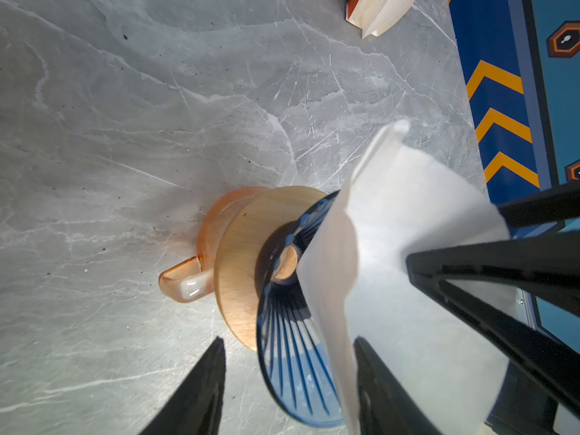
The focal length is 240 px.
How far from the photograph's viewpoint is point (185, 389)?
2.73 inches

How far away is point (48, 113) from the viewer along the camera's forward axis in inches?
6.69

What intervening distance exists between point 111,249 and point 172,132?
0.328ft

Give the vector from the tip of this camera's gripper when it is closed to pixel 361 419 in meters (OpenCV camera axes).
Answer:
(0.024, 0.013, -0.014)

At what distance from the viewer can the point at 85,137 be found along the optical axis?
180 millimetres

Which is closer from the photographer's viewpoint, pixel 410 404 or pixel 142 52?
pixel 410 404

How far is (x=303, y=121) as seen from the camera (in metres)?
0.27

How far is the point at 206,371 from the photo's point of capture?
7.5cm

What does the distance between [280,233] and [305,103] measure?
17.7 centimetres

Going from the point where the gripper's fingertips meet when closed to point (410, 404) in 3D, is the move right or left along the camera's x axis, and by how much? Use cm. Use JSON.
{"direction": "right", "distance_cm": 3.2}

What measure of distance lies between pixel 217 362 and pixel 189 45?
0.23 metres

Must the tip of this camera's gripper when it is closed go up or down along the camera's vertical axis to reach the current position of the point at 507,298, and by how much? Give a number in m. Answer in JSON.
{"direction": "up", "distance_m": 0.020}

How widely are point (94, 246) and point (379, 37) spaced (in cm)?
38.2

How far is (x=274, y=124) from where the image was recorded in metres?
0.25

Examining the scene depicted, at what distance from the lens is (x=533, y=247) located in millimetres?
73

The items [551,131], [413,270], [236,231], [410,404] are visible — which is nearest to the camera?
[410,404]

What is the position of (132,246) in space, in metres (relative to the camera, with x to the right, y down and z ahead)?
(-0.126, 0.022, 0.197)

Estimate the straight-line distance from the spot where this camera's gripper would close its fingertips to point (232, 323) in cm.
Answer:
5.1

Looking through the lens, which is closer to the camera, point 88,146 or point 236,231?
point 236,231

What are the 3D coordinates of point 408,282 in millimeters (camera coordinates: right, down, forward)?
(58, 29, 119)

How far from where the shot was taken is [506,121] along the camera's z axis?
17.79 inches

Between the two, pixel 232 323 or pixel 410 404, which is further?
pixel 232 323

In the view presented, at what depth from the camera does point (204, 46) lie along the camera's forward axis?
0.709ft

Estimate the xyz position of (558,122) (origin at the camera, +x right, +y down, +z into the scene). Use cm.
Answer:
(44.3, -14.7, 39.8)

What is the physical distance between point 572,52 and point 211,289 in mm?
576

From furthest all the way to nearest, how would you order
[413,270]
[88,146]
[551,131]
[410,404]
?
[551,131] > [88,146] > [413,270] > [410,404]

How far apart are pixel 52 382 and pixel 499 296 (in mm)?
277
